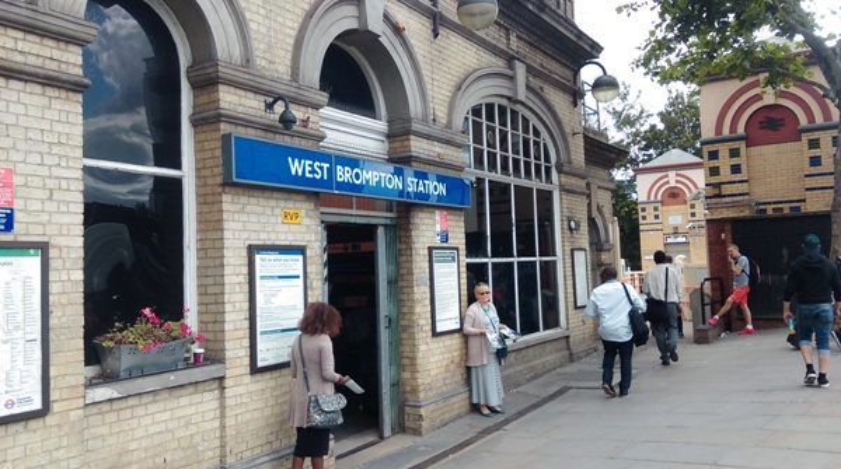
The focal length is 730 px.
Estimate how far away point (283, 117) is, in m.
6.332
